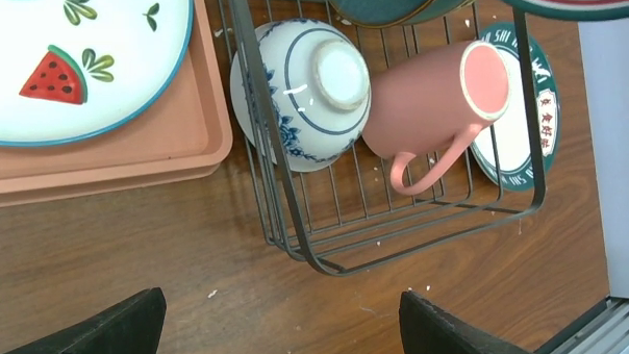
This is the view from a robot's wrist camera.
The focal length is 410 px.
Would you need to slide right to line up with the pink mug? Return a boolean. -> True
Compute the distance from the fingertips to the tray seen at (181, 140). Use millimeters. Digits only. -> 181
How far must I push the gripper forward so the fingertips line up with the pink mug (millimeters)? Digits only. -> 188
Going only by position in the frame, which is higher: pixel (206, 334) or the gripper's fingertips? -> The gripper's fingertips
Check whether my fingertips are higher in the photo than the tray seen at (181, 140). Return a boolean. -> False
